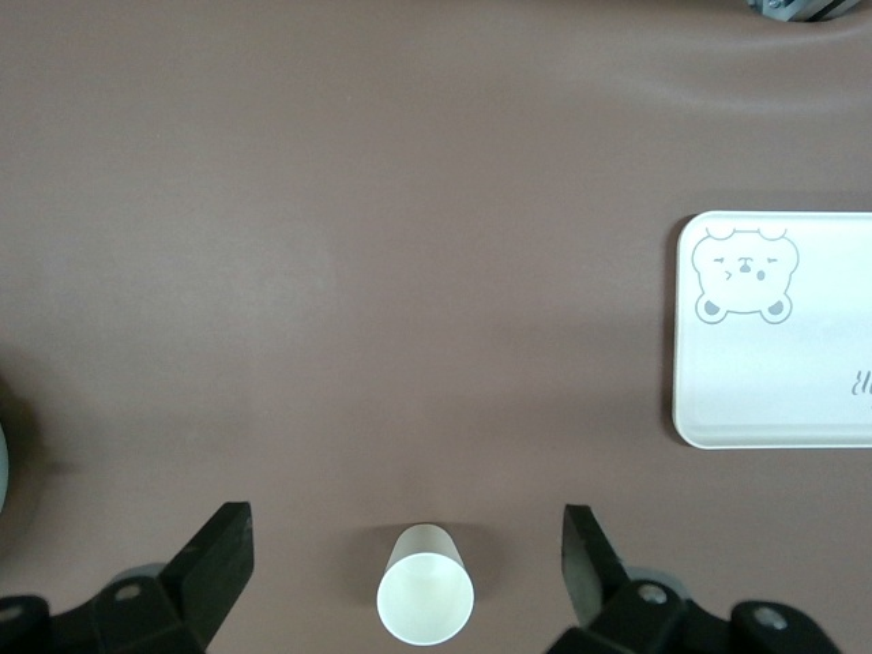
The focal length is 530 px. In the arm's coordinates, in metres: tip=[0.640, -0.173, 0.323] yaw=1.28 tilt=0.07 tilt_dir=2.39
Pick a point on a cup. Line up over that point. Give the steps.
Cup: at (425, 600)
Where the gripper would land: (418, 392)
Gap right in the picture ≈ 0.003 m
Gap up in the picture ≈ -0.162 m
Picture right, in the arm's axes = (cos(yaw), sin(yaw)) = (cos(1.28), sin(1.28)) = (0.287, 0.958)
Picture up, in the arm's axes = (-sin(yaw), cos(yaw)) = (-0.958, 0.287)
Move = gap right · picture right + gap up · picture up = 0.003 · (0.287, 0.958) + (-0.162) · (-0.958, 0.287) = (0.156, -0.044) m
Target = tip + move = (0.640, -0.173) + (0.156, -0.044) = (0.796, -0.217) m
Length of the move = √(0.156² + (-0.044)²) = 0.162 m
Lined up before moving (within 0.02 m)? 0.162 ≥ 0.02, so no
